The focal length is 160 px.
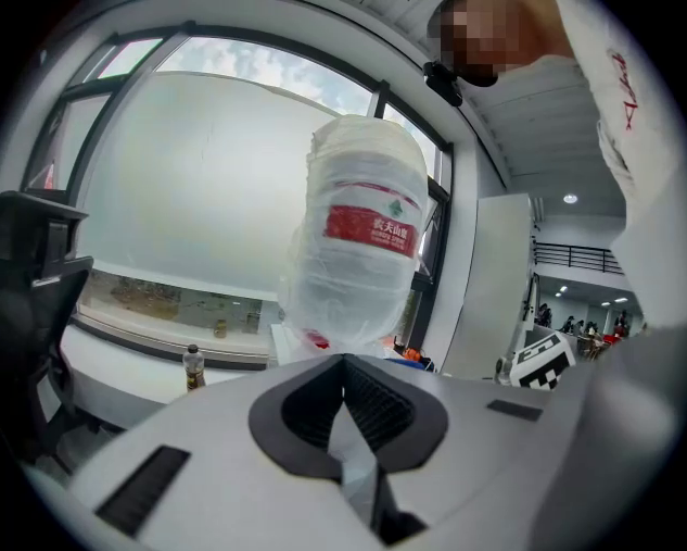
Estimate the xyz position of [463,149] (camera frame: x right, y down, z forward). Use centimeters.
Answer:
(117.6, -123.2, 114.6)

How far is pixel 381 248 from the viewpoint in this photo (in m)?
0.25

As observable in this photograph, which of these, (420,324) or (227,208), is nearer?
(227,208)

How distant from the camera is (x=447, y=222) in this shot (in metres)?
1.28

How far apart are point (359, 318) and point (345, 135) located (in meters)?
0.32

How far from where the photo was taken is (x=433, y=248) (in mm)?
1335

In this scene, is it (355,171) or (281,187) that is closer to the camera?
(355,171)

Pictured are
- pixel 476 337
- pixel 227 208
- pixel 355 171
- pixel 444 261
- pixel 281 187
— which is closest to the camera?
pixel 355 171

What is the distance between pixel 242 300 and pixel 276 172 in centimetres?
74.1

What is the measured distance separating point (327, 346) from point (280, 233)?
681 millimetres

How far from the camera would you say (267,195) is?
729mm

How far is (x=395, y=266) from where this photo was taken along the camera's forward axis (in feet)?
0.86

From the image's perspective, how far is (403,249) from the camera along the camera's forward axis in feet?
0.87

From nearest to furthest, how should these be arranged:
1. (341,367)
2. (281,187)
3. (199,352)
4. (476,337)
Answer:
1. (341,367)
2. (199,352)
3. (281,187)
4. (476,337)

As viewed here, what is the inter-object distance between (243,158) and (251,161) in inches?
1.73

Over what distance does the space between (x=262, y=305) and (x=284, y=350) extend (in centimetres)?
73.1

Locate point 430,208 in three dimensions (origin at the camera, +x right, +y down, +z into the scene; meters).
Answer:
(0.785, -0.610, 1.321)

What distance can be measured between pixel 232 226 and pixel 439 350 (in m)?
1.62

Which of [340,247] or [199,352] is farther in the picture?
[199,352]

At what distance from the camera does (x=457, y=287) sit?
1.14 meters

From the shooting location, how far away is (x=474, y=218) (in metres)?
1.07

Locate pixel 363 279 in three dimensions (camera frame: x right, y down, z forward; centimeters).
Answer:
(3.0, 0.7, 24.7)

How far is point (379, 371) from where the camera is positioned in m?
0.08
